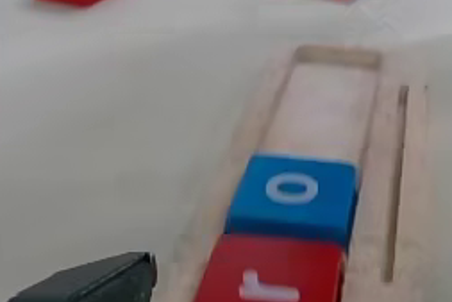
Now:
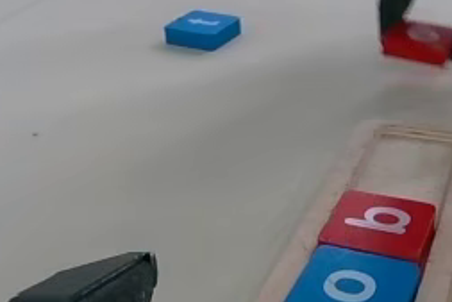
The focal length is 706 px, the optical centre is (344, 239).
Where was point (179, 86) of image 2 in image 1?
[137, 10]
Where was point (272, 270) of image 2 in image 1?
[221, 178]
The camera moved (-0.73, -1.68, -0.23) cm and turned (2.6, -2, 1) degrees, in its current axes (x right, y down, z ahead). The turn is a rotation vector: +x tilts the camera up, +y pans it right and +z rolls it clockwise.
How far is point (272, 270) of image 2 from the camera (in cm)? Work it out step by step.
In image 1: (221, 178)
Lens distortion: small
With the camera's turn undone = (221, 178) rotated by (-2.6, 2, -1) degrees = (246, 212)
Disparity in y = 212 - 270 = -58 px
Pixels from centre = 212 - 239 = -27 px
Depth = (focal length * move down - pixels from centre * move ahead) / disparity = (706 * (-1.68) - (-27) * (-0.23)) / (-58) = (-1186.08 - 6.21) / (-58) = -1192.29 / (-58) = 20.6 cm
